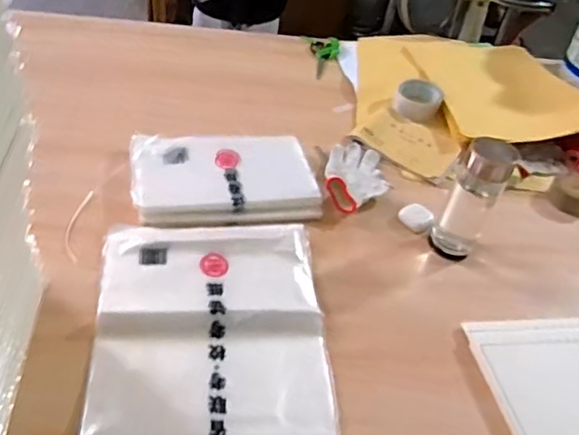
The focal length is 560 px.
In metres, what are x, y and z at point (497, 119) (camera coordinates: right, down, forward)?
(0.407, -0.197, 1.159)

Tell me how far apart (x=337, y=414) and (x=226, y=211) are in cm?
33.5

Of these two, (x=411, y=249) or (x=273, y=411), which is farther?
(x=411, y=249)

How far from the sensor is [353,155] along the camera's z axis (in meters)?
1.042

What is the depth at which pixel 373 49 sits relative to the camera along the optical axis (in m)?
1.330

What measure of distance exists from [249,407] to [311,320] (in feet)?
0.484

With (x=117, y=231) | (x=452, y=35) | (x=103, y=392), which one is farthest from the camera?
(x=452, y=35)

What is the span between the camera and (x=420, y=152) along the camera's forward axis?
107.2cm

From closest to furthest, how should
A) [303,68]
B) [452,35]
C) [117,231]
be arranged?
[117,231], [303,68], [452,35]

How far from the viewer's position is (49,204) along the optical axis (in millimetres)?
815

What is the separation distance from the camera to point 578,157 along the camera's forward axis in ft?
3.617

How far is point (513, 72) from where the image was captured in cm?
127.7

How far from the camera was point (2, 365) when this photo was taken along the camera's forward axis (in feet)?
1.928

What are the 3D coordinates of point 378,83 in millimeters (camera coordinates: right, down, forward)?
(186, -290, 1223)

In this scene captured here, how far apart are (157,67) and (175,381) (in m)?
0.706

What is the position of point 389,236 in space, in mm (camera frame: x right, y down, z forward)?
(153, 29, 912)

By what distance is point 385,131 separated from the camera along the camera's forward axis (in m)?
1.101

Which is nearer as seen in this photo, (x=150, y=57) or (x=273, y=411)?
(x=273, y=411)

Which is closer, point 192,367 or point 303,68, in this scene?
point 192,367

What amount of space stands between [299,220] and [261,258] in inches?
3.70

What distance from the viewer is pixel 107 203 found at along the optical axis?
86.8 centimetres

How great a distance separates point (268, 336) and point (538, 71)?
90.7 centimetres

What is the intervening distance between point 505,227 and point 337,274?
0.350 m
